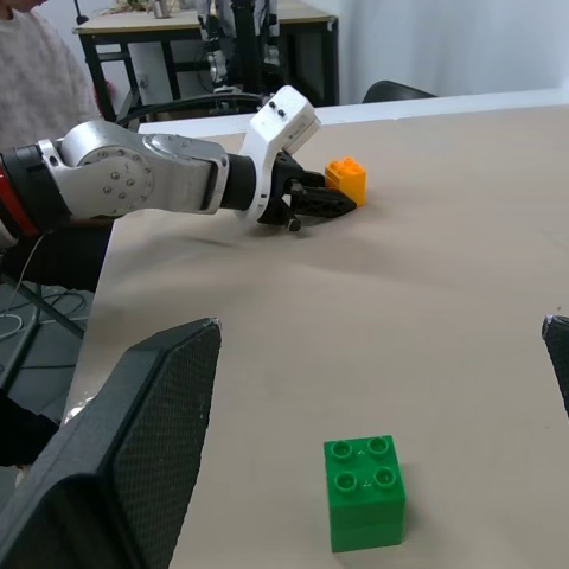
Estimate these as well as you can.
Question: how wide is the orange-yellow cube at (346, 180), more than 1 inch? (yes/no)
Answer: Yes.

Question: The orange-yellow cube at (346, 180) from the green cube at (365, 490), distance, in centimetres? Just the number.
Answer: 33.1

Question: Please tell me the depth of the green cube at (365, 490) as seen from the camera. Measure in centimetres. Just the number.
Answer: 18.5

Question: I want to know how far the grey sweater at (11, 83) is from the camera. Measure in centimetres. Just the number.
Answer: 92.4

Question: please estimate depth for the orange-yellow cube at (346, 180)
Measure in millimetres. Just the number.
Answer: 461

